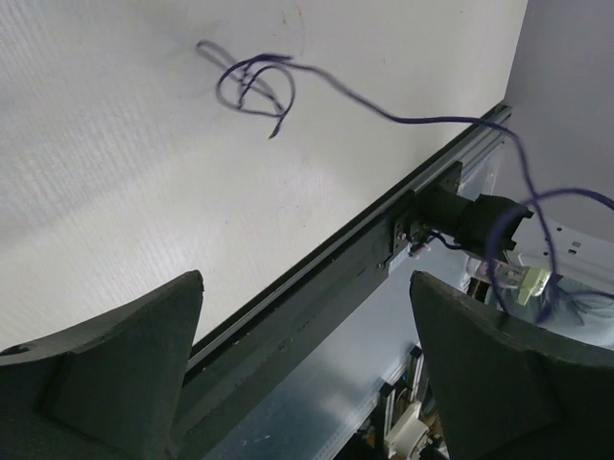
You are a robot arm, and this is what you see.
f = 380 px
Looking at point [430, 117] and the snarl at [254, 81], the one further back is point [430, 117].
From the viewpoint of this photo, point [557, 160] is 71.6 centimeters away.
Checking point [538, 68] against point [447, 15], the one with less depth is point [447, 15].
In the real scene, the snarl at [254, 81] and point [538, 68] are separated by 60.4 centimeters, point to point.
The 3D distance between point [242, 80] and point [340, 135] comes to 13.4 centimeters.
